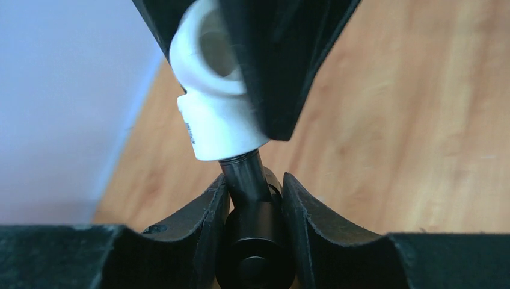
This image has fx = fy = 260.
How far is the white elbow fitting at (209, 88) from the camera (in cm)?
10.0
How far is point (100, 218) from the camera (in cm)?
57.4
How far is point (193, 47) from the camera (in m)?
0.10
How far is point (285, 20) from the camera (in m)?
0.08
